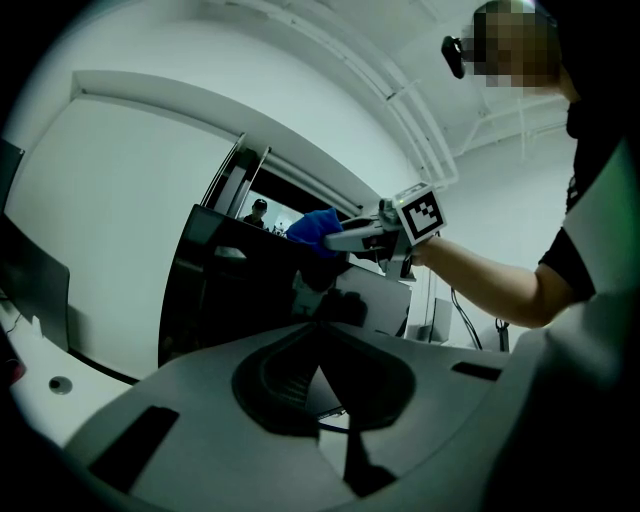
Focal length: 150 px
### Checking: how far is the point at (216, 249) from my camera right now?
That's 174 mm.

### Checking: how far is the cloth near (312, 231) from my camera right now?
That's 249 mm.

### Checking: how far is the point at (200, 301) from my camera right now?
That's 157 mm.

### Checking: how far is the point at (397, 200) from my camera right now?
That's 198 mm.

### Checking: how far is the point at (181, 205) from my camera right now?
That's 427 mm.

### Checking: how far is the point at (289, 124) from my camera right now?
That's 546 mm.

